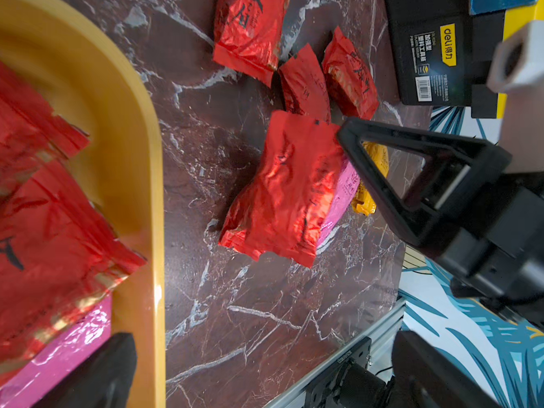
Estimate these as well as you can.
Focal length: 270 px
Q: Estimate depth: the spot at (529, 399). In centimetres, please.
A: 56.5 cm
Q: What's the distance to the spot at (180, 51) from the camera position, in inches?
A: 7.1 in
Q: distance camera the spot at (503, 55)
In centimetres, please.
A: 17.4 cm
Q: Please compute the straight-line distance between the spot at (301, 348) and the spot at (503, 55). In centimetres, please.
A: 35.7 cm
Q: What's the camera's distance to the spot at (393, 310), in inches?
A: 25.7 in
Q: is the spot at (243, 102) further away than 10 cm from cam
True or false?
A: True
